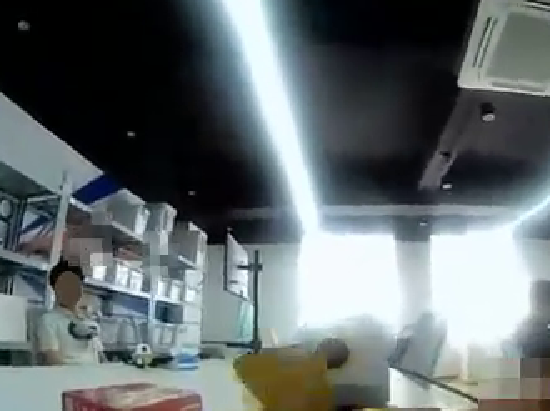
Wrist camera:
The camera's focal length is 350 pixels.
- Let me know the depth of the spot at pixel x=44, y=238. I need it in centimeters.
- 262.6 cm.
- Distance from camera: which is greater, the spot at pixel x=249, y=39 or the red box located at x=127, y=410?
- The spot at pixel x=249, y=39.
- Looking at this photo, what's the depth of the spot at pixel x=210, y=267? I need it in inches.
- 210.4 in.
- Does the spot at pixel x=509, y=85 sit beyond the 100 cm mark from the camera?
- Yes.
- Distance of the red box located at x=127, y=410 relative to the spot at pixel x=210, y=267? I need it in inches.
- 197.7 in.
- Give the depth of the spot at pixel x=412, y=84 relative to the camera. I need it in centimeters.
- 254.7 cm.
